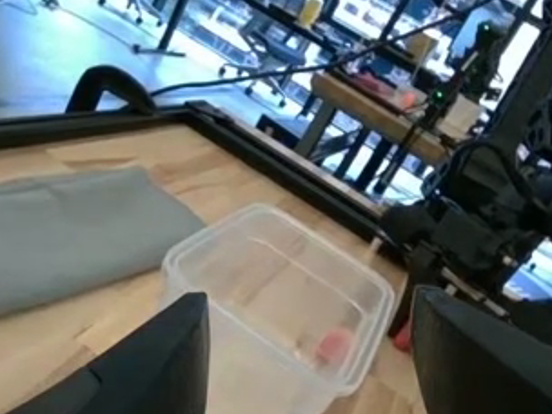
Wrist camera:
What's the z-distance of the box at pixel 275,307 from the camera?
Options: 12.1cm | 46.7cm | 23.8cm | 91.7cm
46.7cm
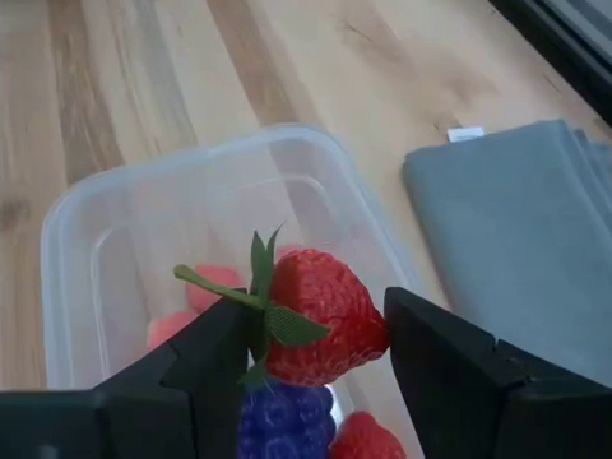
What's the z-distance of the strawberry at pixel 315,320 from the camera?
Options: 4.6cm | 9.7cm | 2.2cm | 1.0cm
9.7cm
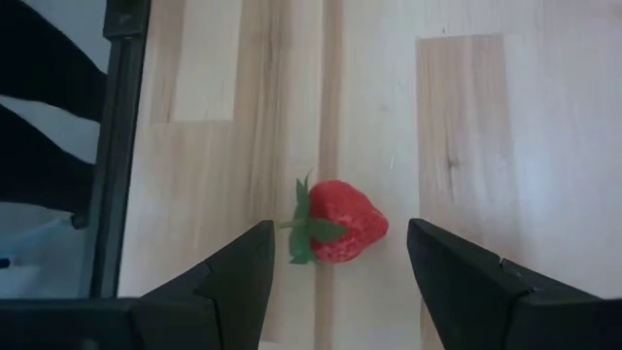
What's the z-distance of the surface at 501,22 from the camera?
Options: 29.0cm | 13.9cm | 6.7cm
13.9cm
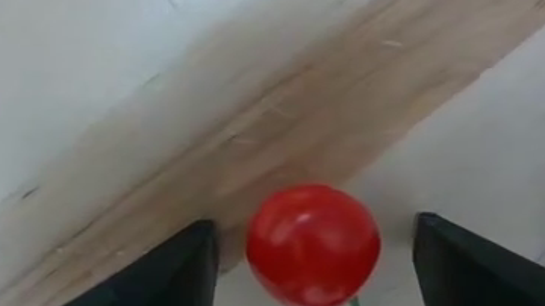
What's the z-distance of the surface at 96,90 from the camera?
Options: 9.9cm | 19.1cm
9.9cm
